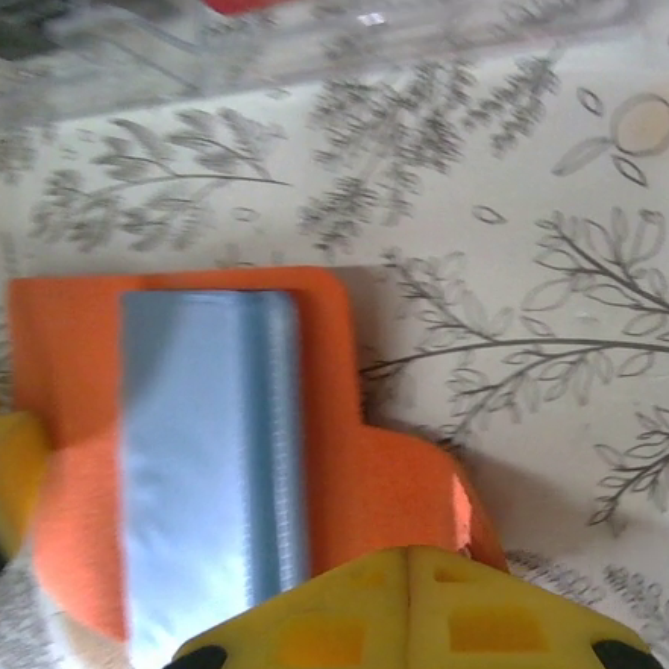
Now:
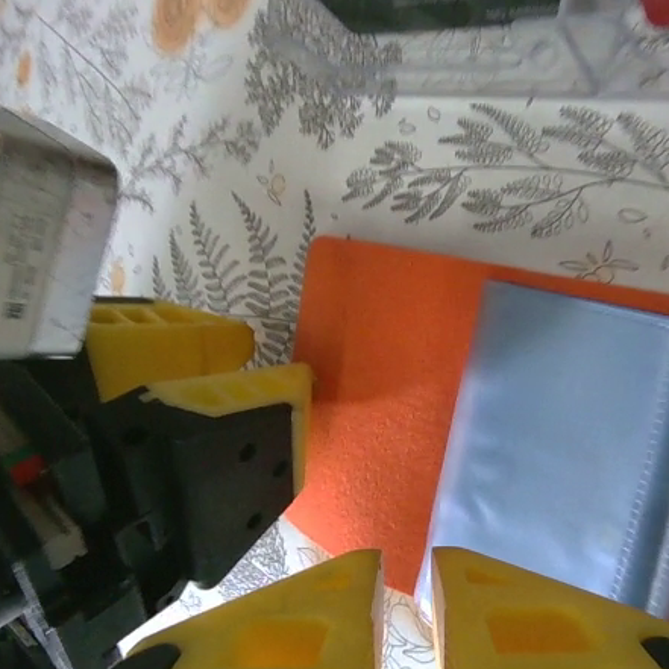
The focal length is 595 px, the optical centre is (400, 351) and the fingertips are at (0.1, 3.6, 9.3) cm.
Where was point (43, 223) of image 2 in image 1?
out of view
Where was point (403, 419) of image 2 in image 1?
[105, 454]
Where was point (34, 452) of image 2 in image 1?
out of view
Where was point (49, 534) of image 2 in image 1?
out of view
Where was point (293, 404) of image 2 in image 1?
out of view
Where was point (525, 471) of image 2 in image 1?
[171, 486]
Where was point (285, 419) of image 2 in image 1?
out of view
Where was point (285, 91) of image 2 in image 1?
out of view
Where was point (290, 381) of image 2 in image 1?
out of view
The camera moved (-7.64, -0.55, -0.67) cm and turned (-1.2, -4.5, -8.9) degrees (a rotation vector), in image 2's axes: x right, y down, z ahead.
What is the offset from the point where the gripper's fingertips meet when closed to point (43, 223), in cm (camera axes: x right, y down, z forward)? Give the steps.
Same point in image 1: out of view, so can't triangulate
Depth by eye ≈ 10.3 cm
Right of the camera = (x - centre x) × depth / focal length = (43 - 400) × 10.3 / 595 = -6.2 cm
Down from the camera = (y - centre y) × depth / focal length = (223 - 351) × 10.3 / 595 = -2.2 cm
From the fingertips = (right, down, depth) - fingertips = (-6.2, -2.2, 10.3) - (0.1, 3.6, 9.3) = (-6.3, -5.8, 1.0) cm
Would closing now pinch that exact spot? no
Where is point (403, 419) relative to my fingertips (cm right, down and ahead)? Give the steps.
Same point in image 1: (105, 454)
Lens distortion: small
With the camera's turn undone = (105, 454) rotated by (1.2, 4.5, 8.9) degrees = (151, 396)
Disparity in x = 151 - 403 = -252 px
Pixels from centre = 151 - 400 = -249 px
Depth = (focal length × move right - pixels from centre × move ahead) / disparity = (595 × (-7.64) - (-249) × (-0.67)) / (-252) = (-4545.8 - 166.83) / (-252) = -4712.63 / (-252) = 18.7 cm
Right of the camera = (x - centre x) × depth / focal length = (403 - 400) × 18.7 / 595 = 0.1 cm
Down from the camera = (y - centre y) × depth / focal length = (419 - 351) × 18.7 / 595 = 2.1 cm
From the fingertips = (right, down, depth) - fingertips = (0.1, 2.1, 18.7) - (0.1, 3.6, 9.3) = (0.0, -1.5, 9.4) cm
Would closing now pinch that exact spot? no
